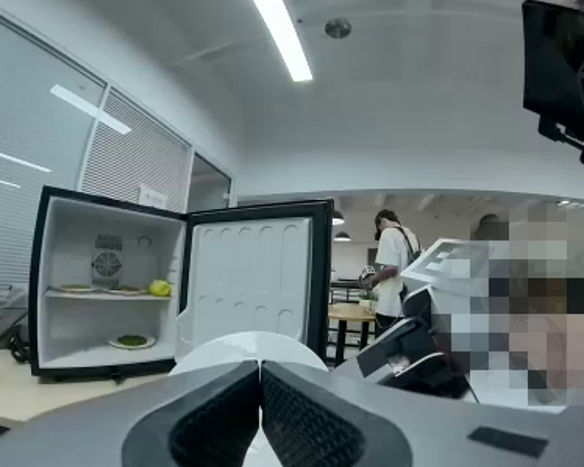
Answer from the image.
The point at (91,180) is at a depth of 1344mm.
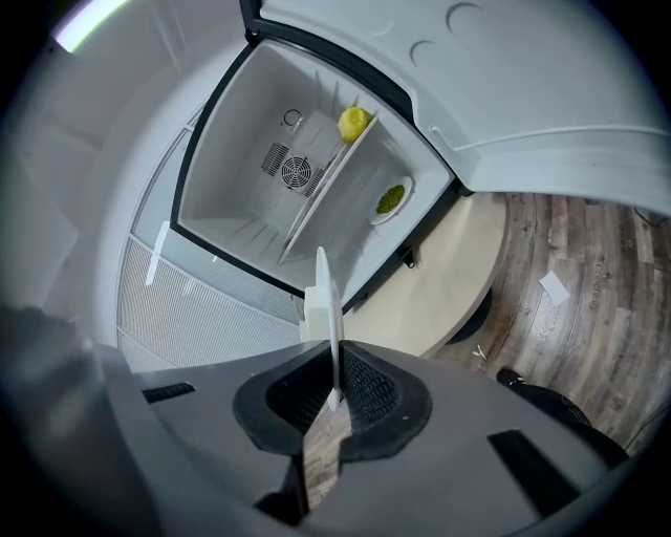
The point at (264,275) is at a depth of 317mm.
